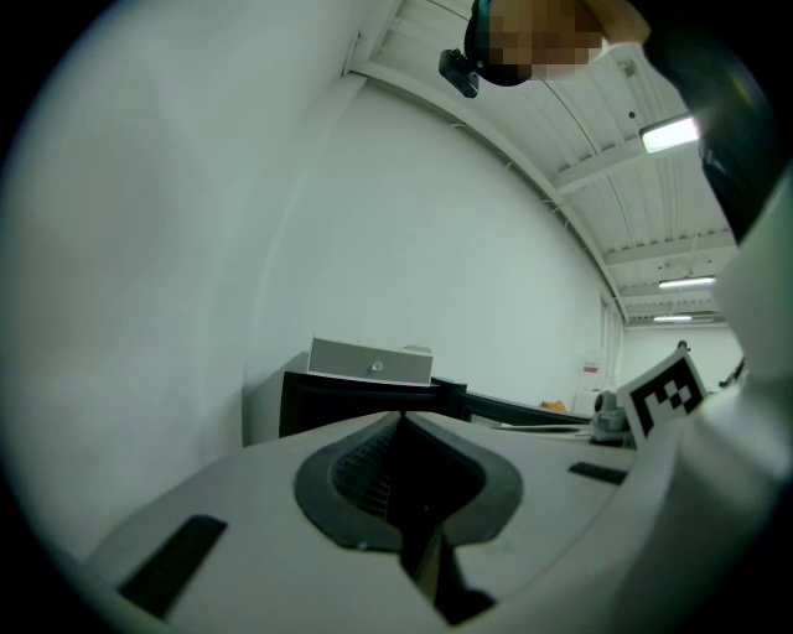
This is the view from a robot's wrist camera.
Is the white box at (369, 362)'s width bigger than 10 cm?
no
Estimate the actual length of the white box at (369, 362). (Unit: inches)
9.4
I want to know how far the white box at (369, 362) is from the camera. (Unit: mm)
336
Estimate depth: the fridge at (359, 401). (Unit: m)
0.340
